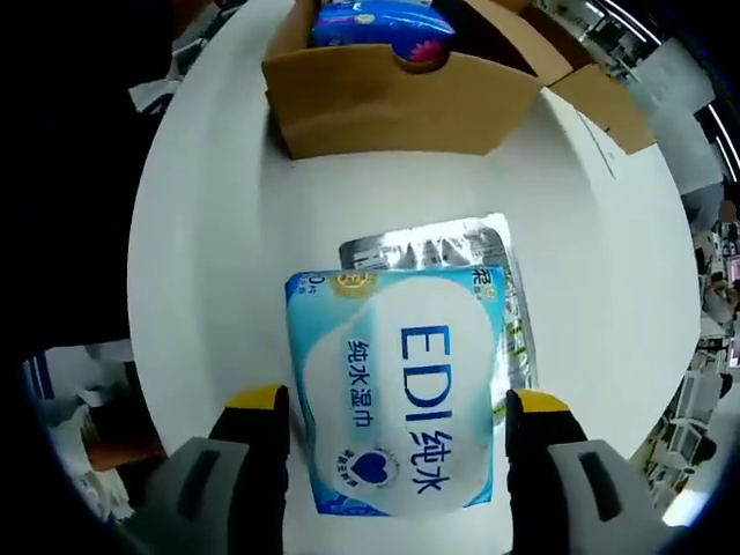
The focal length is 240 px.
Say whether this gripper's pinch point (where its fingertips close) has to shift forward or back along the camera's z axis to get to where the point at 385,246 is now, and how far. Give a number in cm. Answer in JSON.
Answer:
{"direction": "forward", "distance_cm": 2.7}

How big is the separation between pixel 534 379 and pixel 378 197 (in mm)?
180

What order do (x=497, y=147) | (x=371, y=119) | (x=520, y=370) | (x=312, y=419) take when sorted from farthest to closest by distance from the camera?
(x=497, y=147), (x=520, y=370), (x=371, y=119), (x=312, y=419)

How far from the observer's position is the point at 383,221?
0.157m

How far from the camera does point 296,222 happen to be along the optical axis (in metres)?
0.151

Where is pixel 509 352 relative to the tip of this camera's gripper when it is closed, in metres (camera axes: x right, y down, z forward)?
(0.076, -0.007, 0.026)

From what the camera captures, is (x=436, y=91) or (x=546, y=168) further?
(x=546, y=168)

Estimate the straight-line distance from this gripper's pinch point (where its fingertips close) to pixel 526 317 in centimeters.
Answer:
10.3

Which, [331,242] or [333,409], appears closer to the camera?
[333,409]

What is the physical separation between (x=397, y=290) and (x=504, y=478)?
0.657 feet

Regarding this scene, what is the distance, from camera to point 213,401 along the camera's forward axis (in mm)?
129

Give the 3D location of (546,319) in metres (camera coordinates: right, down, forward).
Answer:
(0.125, 0.028, 0.161)

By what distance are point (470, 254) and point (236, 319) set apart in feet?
0.538

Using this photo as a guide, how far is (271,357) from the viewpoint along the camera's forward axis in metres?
0.139

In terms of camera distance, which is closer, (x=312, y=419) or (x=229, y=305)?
(x=312, y=419)

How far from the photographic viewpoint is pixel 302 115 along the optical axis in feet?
0.361

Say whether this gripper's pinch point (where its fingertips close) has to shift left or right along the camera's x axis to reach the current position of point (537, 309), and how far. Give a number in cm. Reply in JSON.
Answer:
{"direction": "right", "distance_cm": 10.4}

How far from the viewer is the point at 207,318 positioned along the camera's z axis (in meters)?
0.136

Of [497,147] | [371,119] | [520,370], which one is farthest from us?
[497,147]

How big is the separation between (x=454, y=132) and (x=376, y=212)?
8.1cm

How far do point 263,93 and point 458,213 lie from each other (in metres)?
0.222

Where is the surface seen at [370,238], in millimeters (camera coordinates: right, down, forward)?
(-10, -29, 154)

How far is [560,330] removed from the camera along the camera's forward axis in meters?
0.162

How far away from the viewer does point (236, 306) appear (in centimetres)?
14.0

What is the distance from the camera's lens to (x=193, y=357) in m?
0.131

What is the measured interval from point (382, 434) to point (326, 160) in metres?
0.173

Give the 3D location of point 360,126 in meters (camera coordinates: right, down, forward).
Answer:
(-0.017, -0.100, 0.131)
